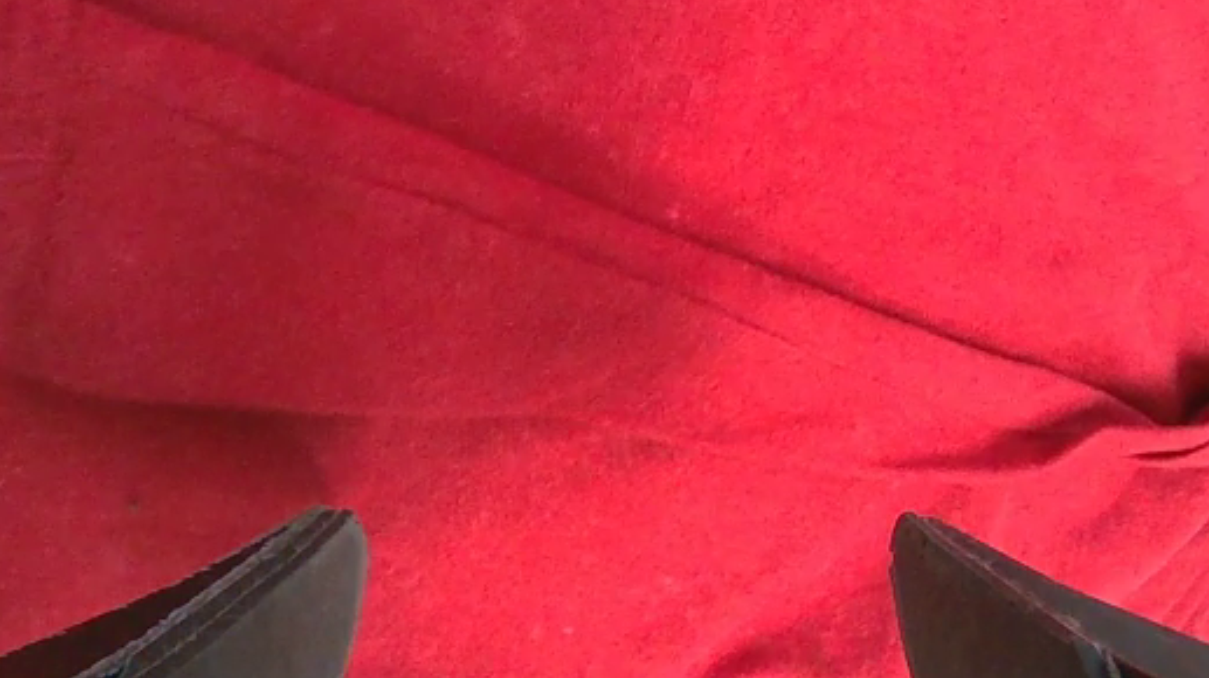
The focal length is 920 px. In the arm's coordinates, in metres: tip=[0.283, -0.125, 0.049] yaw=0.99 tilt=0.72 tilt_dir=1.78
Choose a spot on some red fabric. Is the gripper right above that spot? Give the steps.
Red fabric: pixel (634, 225)
Spot straight below the gripper: (534, 455)
Error right in the image ≈ 0.022 m
Error up in the image ≈ 0.042 m
Image right, in the arm's axes = (cos(yaw), sin(yaw)) = (cos(0.99), sin(0.99)) = (0.549, 0.836)
Image up, in the arm's axes = (-sin(yaw), cos(yaw)) = (-0.836, 0.549)
Move = error right × image right + error up × image up = 0.022 × (0.549, 0.836) + 0.042 × (-0.836, 0.549) = (-0.023, 0.041) m
New position = tip + move = (0.283, -0.125) + (-0.023, 0.041) = (0.260, -0.084) m
Distance to move = √((-0.023)² + 0.041²) = 0.047 m
Lined up (within 0.02 m)? 0.047 ≥ 0.02, so no
